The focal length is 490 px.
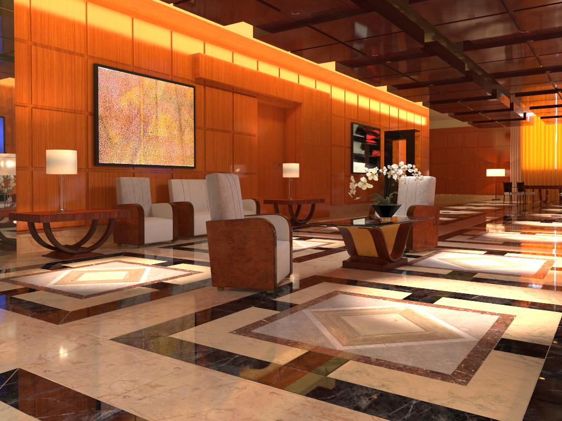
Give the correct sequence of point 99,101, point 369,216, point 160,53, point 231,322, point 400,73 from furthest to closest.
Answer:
1. point 400,73
2. point 160,53
3. point 99,101
4. point 369,216
5. point 231,322

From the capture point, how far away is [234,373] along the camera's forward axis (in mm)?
2249

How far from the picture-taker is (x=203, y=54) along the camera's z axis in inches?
338

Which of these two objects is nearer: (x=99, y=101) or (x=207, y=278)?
(x=207, y=278)

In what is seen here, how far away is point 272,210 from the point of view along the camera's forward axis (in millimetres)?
11262

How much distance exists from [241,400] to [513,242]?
6316mm

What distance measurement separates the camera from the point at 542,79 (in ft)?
37.1

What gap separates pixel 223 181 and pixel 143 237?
2.92m

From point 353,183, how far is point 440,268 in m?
1.28

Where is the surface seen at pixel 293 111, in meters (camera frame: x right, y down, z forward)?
(0.29, -1.87, 11.45)

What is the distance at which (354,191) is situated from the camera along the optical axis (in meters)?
5.39

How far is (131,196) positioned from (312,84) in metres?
6.41

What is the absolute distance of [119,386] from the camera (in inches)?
82.9

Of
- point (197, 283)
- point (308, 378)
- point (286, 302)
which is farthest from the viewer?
point (197, 283)

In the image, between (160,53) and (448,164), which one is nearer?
(160,53)

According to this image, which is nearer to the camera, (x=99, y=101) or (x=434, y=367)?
(x=434, y=367)

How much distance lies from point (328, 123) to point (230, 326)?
32.3 ft

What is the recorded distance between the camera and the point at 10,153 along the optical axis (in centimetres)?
593

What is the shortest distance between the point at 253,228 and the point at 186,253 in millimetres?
2470

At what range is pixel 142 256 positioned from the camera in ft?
19.0

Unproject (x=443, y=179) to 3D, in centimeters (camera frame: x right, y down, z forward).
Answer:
(858, -61, 2574)

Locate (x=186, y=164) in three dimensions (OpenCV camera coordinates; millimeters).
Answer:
(-1625, -465, 8394)

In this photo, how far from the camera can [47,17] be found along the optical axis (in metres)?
6.36
